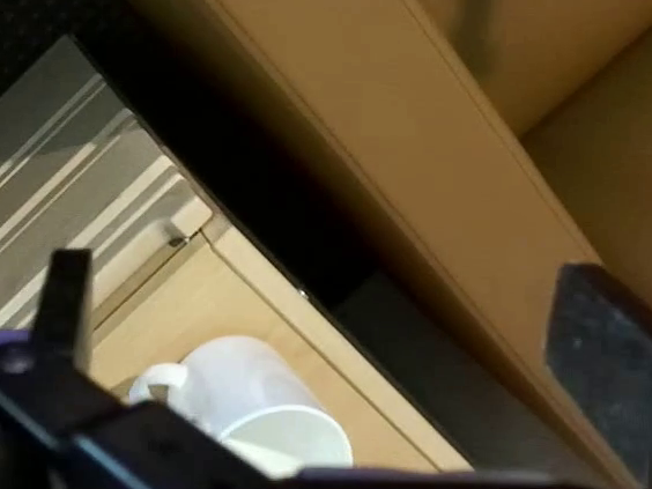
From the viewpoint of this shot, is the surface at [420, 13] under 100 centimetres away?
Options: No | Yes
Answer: Yes
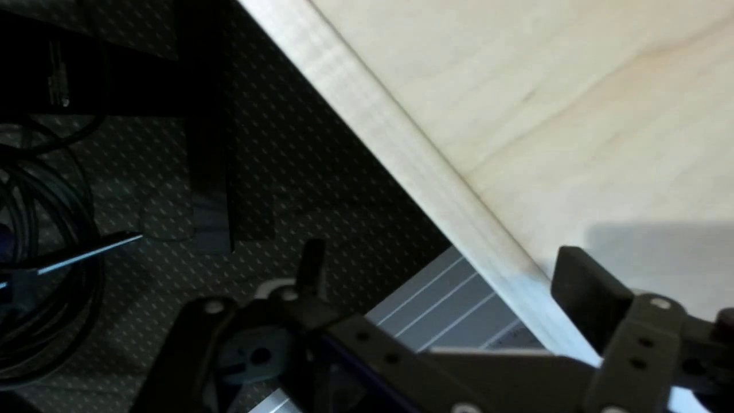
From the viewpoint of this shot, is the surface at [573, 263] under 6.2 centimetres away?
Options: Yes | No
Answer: No
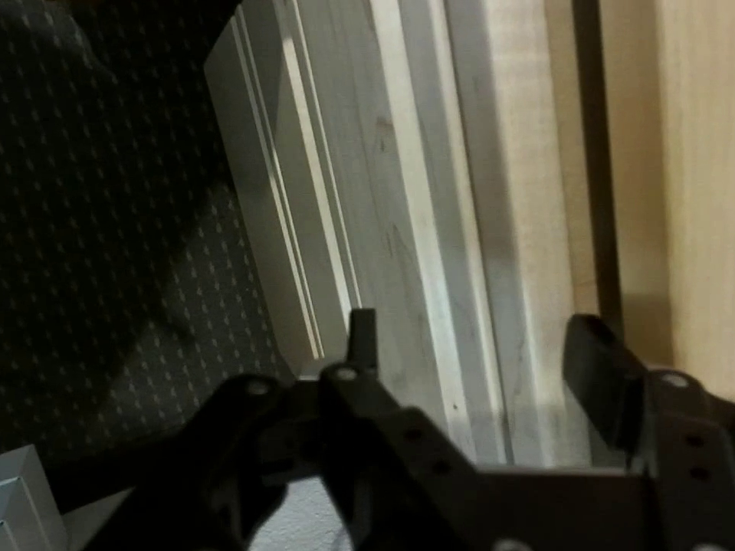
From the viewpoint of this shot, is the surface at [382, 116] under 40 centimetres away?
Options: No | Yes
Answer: Yes
